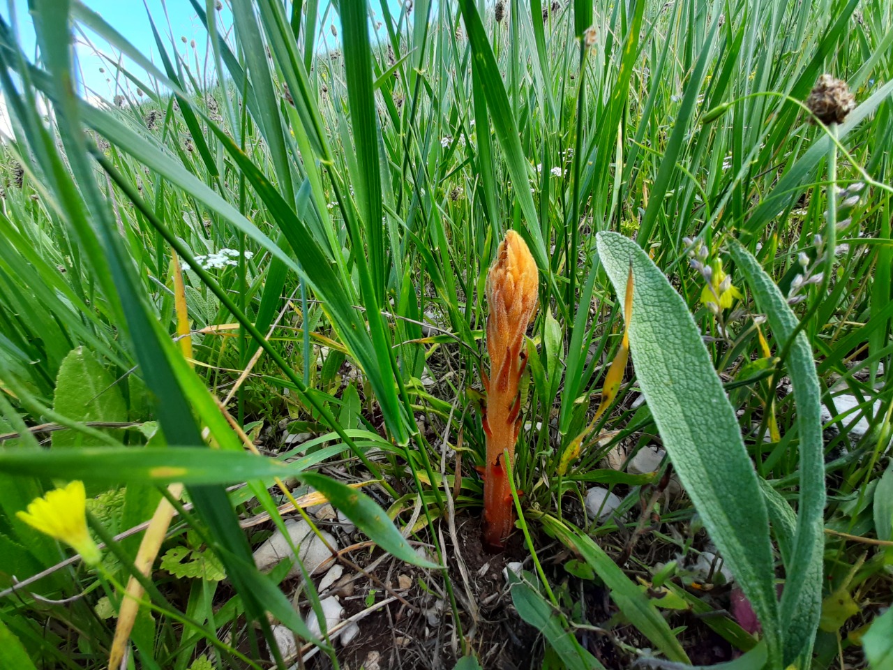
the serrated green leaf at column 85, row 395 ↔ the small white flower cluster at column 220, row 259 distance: 152 millimeters
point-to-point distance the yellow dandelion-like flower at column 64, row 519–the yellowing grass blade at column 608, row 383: 217 millimeters
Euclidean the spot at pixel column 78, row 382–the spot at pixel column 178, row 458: 220 millimeters
